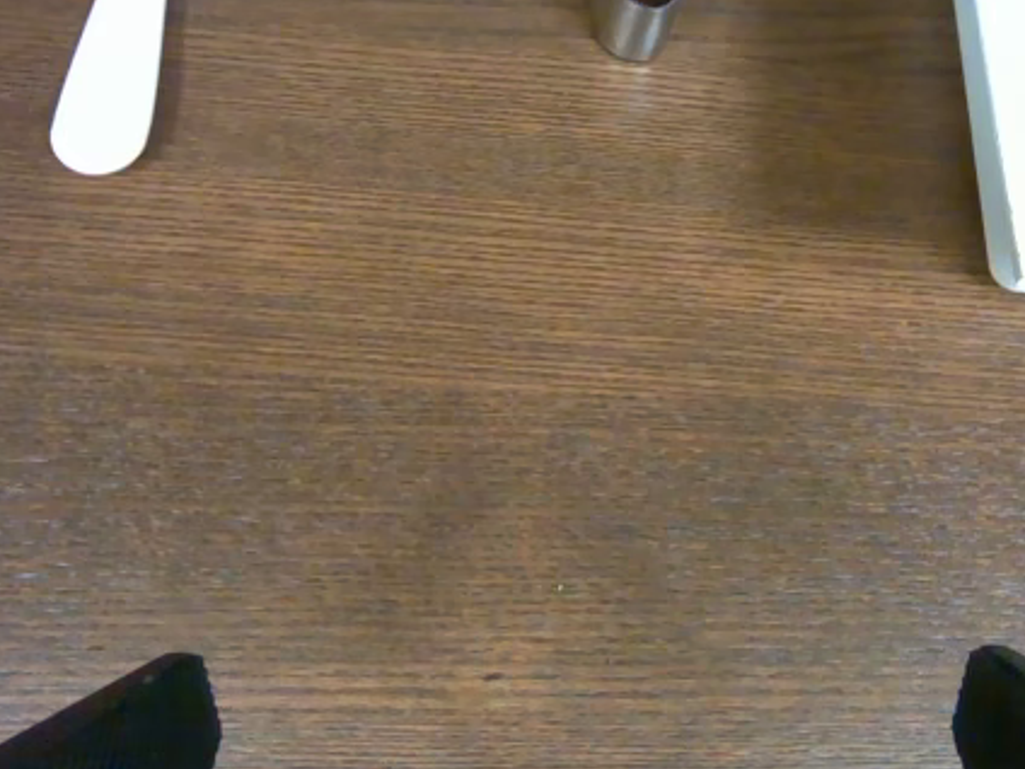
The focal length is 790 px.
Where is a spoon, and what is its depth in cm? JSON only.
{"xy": [102, 114], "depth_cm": 19.2}
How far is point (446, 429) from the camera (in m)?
0.180
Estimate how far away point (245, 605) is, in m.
0.165
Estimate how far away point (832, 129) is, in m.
0.212
